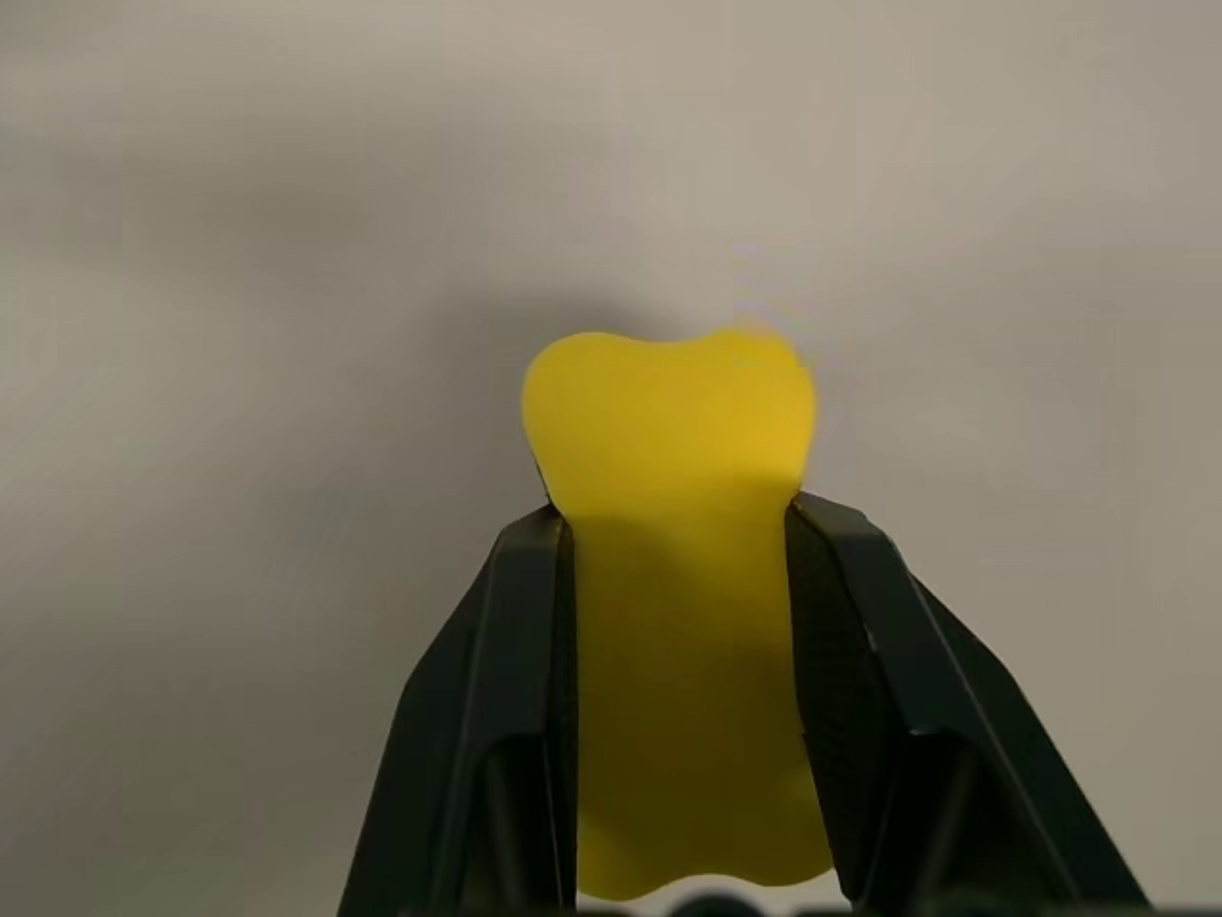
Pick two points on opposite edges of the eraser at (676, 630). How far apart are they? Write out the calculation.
Actual size ≈ 6.3 cm
Edges: (666, 343), (685, 876)
Apparent size = √((685 - 666)² + (876 - 343)²) = 533 px
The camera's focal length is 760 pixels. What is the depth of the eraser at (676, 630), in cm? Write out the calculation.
Depth = focal length · actual size / apparent size = 760 · 6.3 / 533 = 9.0 cm
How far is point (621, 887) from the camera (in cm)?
8.3
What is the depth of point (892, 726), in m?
0.062
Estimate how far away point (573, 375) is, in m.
0.098
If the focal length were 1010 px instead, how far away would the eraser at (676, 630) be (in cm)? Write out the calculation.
Depth = focal length · actual size / apparent size = 1010 · 6.3 / 533 = 11.9 cm
